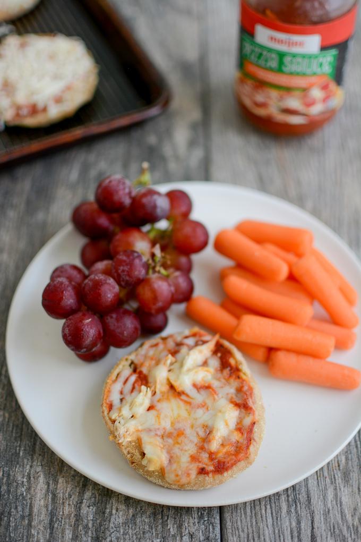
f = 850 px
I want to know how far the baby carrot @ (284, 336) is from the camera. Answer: 47.4 cm
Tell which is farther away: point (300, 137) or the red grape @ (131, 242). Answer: point (300, 137)
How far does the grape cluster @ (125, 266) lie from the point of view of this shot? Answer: 46.0 cm
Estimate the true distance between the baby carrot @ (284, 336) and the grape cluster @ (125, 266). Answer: 9.8 cm
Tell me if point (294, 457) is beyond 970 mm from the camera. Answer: no
